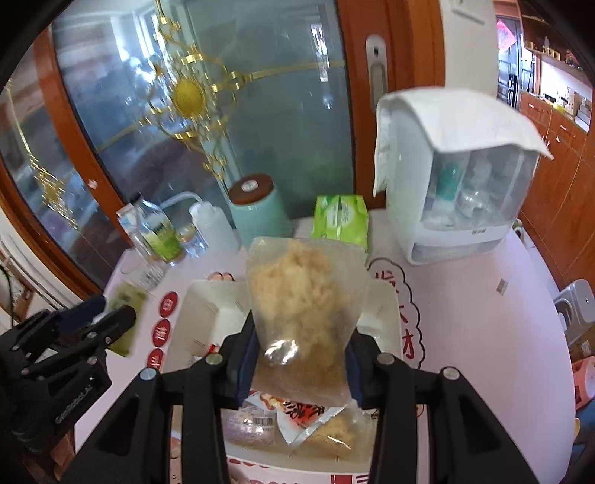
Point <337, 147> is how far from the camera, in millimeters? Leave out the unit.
432

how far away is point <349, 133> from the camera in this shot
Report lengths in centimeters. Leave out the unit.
40.7

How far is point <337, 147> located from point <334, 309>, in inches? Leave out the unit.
16.7

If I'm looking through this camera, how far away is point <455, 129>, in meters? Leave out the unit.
0.184

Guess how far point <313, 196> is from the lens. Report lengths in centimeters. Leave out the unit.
52.3

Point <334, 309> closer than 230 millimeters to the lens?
yep

